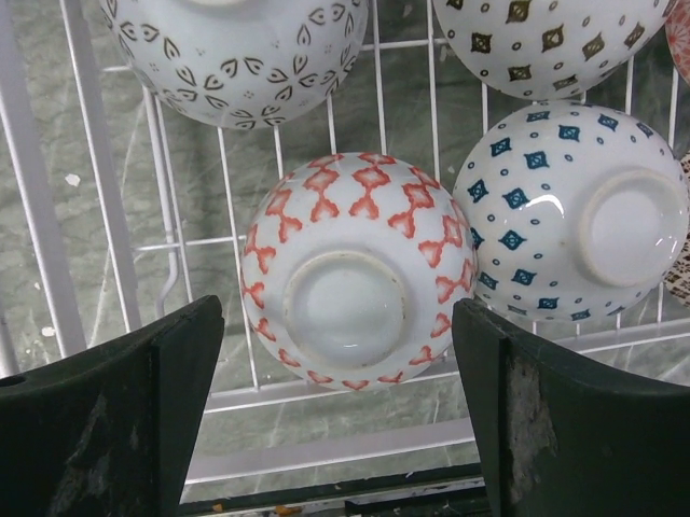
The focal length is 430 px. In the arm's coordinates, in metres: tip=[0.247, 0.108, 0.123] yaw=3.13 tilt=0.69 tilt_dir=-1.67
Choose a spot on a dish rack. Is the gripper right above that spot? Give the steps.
Dish rack: pixel (313, 453)
Spot straight below the gripper: (342, 293)
Gap right in the picture ≈ -0.011 m
Gap up in the picture ≈ -0.070 m
Picture right, in the arm's axes = (cos(yaw), sin(yaw)) = (cos(3.13), sin(3.13)) = (-1.000, 0.012)
Picture up, in the arm's axes = (-sin(yaw), cos(yaw)) = (-0.012, -1.000)
Move = gap right * picture right + gap up * picture up = -0.011 * (-1.000, 0.012) + (-0.070) * (-0.012, -1.000) = (0.012, 0.070) m
Target = tip + move = (0.247, 0.108) + (0.012, 0.070) = (0.259, 0.178) m
Distance to move = sqrt(0.012^2 + 0.070^2) = 0.071 m
Lined up (within 0.02 m)? 0.071 >= 0.02, so no
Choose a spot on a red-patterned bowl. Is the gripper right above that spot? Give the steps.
Red-patterned bowl: pixel (356, 269)
Spot straight below the gripper: (342, 293)
Gap right in the picture ≈ 0.006 m
Gap up in the picture ≈ 0.009 m
Picture right, in the arm's axes = (cos(yaw), sin(yaw)) = (cos(3.13), sin(3.13)) = (-1.000, 0.012)
Picture up, in the arm's axes = (-sin(yaw), cos(yaw)) = (-0.012, -1.000)
Move = gap right * picture right + gap up * picture up = 0.006 * (-1.000, 0.012) + 0.009 * (-0.012, -1.000) = (-0.006, -0.009) m
Target = tip + move = (0.247, 0.108) + (-0.006, -0.009) = (0.241, 0.099) m
Distance to move = sqrt((-0.006)^2 + (-0.009)^2) = 0.011 m
Lined up (within 0.02 m)? 0.011 < 0.02, so yes
